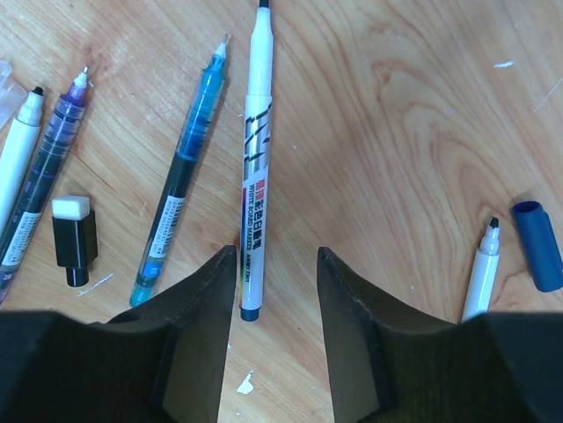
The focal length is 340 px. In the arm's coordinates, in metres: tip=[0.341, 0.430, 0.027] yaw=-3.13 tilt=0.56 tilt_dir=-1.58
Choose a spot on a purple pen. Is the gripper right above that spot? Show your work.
Purple pen: at (43, 167)
Going straight down, the gripper lands at: (264, 254)
Gap right in the image ≈ -0.089 m
Gap up in the image ≈ 0.038 m
Image right, in the arm's axes = (cos(yaw), sin(yaw)) = (cos(-3.13), sin(-3.13)) = (-1.000, -0.012)
Image up, in the arm's axes = (-sin(yaw), cos(yaw)) = (0.012, -1.000)
Move = gap right · image right + gap up · image up = -0.089 · (-1.000, -0.012) + 0.038 · (0.012, -1.000) = (0.089, -0.037) m
Target = tip + move = (0.341, 0.430) + (0.089, -0.037) = (0.430, 0.393) m
Distance to move = √(0.089² + (-0.037)²) = 0.096 m
Lined up (within 0.02 m)? 0.096 ≥ 0.02, so no
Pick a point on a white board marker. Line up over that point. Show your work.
White board marker: at (255, 158)
Going straight down, the gripper lands at: (264, 254)
Gap right in the image ≈ -0.003 m
Gap up in the image ≈ 0.042 m
Image right, in the arm's axes = (cos(yaw), sin(yaw)) = (cos(-3.13), sin(-3.13)) = (-1.000, -0.012)
Image up, in the arm's axes = (-sin(yaw), cos(yaw)) = (0.012, -1.000)
Move = gap right · image right + gap up · image up = -0.003 · (-1.000, -0.012) + 0.042 · (0.012, -1.000) = (0.004, -0.042) m
Target = tip + move = (0.341, 0.430) + (0.004, -0.042) = (0.345, 0.388) m
Distance to move = √(0.004² + (-0.042)²) = 0.042 m
Lined up before moving (within 0.02 m)? 0.042 ≥ 0.02, so no
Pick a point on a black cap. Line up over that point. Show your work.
Black cap: at (72, 238)
Going straight down, the gripper lands at: (264, 254)
Gap right in the image ≈ -0.080 m
Gap up in the image ≈ 0.009 m
Image right, in the arm's axes = (cos(yaw), sin(yaw)) = (cos(-3.13), sin(-3.13)) = (-1.000, -0.012)
Image up, in the arm's axes = (-sin(yaw), cos(yaw)) = (0.012, -1.000)
Move = gap right · image right + gap up · image up = -0.080 · (-1.000, -0.012) + 0.009 · (0.012, -1.000) = (0.080, -0.008) m
Target = tip + move = (0.341, 0.430) + (0.080, -0.008) = (0.421, 0.422) m
Distance to move = √(0.080² + (-0.008)²) = 0.080 m
Lined up before moving (within 0.02 m)? 0.080 ≥ 0.02, so no
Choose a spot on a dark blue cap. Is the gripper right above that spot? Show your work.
Dark blue cap: at (537, 245)
Going straight down, the gripper lands at: (264, 254)
Gap right in the image ≈ 0.118 m
Gap up in the image ≈ 0.006 m
Image right, in the arm's axes = (cos(yaw), sin(yaw)) = (cos(-3.13), sin(-3.13)) = (-1.000, -0.012)
Image up, in the arm's axes = (-sin(yaw), cos(yaw)) = (0.012, -1.000)
Move = gap right · image right + gap up · image up = 0.118 · (-1.000, -0.012) + 0.006 · (0.012, -1.000) = (-0.118, -0.007) m
Target = tip + move = (0.341, 0.430) + (-0.118, -0.007) = (0.223, 0.423) m
Distance to move = √((-0.118)² + (-0.007)²) = 0.118 m
Lined up (within 0.02 m)? 0.118 ≥ 0.02, so no
